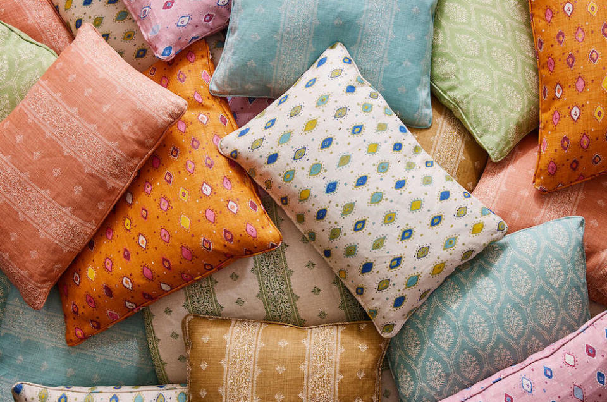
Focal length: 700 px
(1) Is the spot at 18,224 more than 2 m from where the picture was taken?
Solution: No.
(2) how far away is the spot at 243,305 from the camera in this shot
I need it in meters.
Solution: 1.5 m.
(3) depth from camera for the white pillow with diamond print at pixel 363,189
I need it in meters.
Solution: 1.4 m.
(4) i need the depth for the spot at 69,127
I need it in meters.
Solution: 1.4 m.
(5) Compute the depth of the spot at 361,46 in camera coordinates. I need it in meters.
Solution: 1.5 m.
